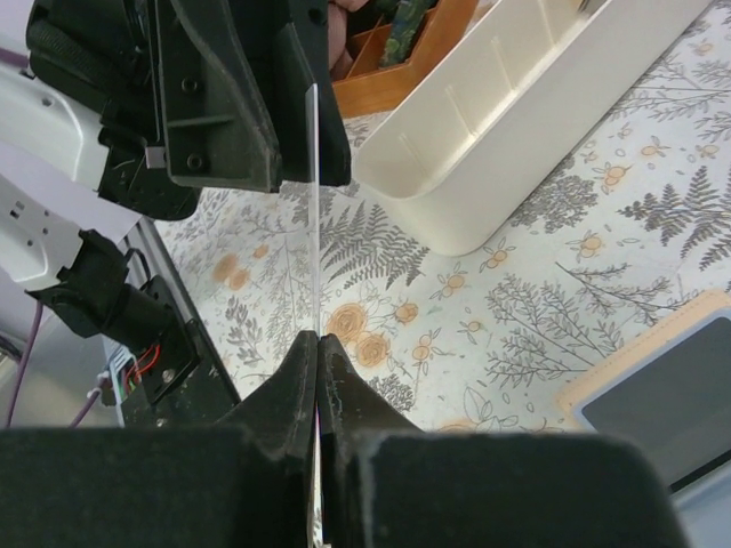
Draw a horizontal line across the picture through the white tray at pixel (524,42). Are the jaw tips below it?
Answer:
yes
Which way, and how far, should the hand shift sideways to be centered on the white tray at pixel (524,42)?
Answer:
right 17.3 centimetres
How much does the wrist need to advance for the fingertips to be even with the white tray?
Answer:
34.1 centimetres
